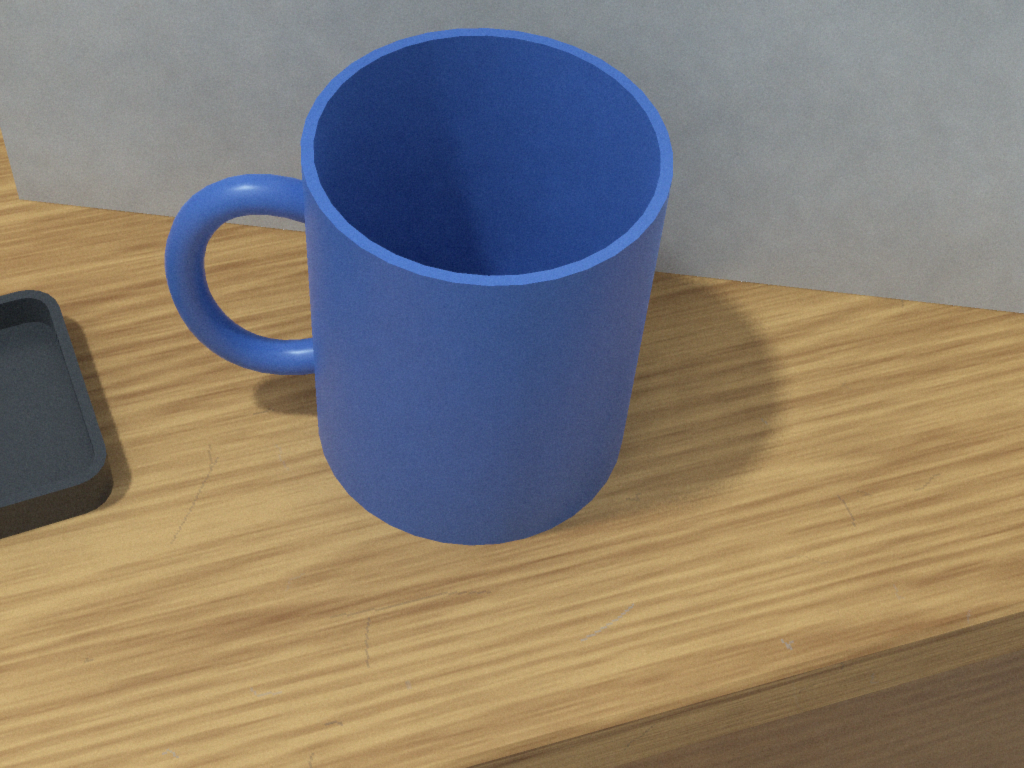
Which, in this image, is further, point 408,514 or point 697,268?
point 697,268

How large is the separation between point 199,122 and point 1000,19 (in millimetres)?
226

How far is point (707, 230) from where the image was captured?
472mm

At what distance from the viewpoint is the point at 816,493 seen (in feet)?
1.441

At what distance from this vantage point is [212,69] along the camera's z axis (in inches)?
17.41

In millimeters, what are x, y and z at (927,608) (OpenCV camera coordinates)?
(111, 60, 418)

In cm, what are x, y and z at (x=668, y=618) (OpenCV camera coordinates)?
(4.1, 6.2, 41.1)

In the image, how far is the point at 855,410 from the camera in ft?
1.505

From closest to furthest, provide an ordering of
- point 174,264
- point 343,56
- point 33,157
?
1. point 174,264
2. point 343,56
3. point 33,157

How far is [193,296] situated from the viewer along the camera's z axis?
15.78 inches

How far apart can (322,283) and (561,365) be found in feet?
0.198

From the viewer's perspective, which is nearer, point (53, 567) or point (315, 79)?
point (53, 567)

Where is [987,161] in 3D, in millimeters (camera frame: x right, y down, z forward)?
(134, -63, 440)

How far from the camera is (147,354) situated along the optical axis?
1.497ft

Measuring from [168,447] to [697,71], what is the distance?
0.590 feet

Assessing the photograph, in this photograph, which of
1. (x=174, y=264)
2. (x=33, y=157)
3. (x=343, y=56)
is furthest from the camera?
(x=33, y=157)

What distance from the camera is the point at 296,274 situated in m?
0.479

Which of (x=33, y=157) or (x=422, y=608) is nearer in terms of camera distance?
(x=422, y=608)

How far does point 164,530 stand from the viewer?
0.419m

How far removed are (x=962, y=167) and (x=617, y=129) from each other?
112mm

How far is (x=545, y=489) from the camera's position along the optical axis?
1.342ft

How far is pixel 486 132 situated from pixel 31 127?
146 millimetres
